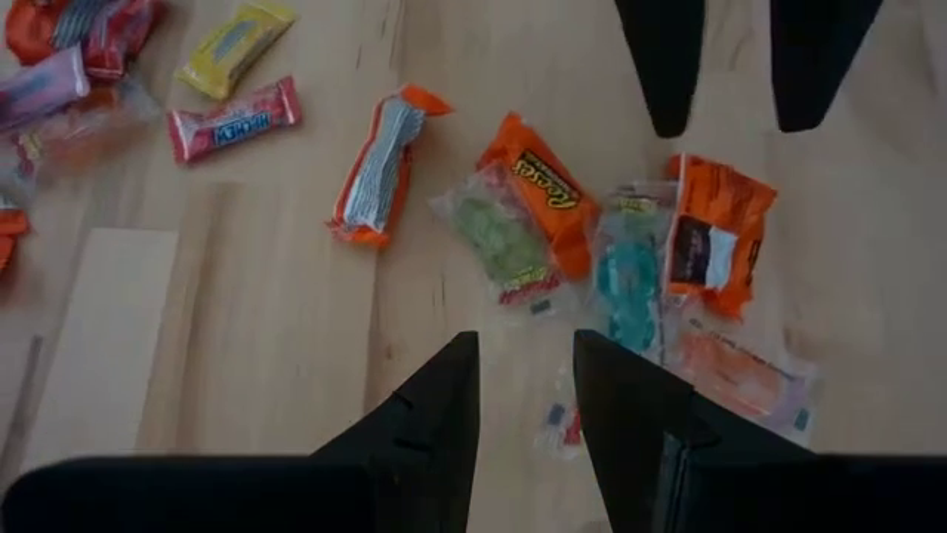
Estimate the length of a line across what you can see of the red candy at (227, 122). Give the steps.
Actual size: about 6.0 cm
Edges: (172, 139), (297, 102)
Size in the image = sqrt((297 - 172)^2 + (139 - 102)^2) = 130 px
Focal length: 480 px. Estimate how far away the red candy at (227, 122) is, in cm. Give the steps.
Depth = focal length * actual size / size in the image = 480 * 6.0 / 130 = 22.2 cm
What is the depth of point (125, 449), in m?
0.197
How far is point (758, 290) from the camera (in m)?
0.218
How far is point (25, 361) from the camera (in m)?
0.204
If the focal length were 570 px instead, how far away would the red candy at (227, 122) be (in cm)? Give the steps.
Depth = focal length * actual size / size in the image = 570 * 6.0 / 130 = 26.3 cm
